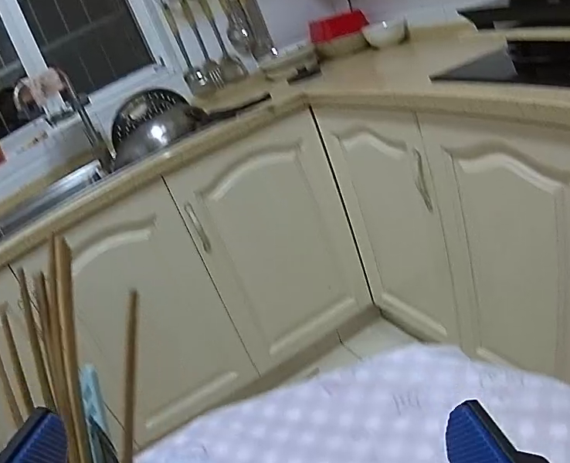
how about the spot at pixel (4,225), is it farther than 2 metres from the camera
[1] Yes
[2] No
2

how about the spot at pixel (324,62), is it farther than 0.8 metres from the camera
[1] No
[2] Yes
2

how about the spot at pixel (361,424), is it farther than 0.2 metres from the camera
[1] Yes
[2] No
1

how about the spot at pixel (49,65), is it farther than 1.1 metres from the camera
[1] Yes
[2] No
1

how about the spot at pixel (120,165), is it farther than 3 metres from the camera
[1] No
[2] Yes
1

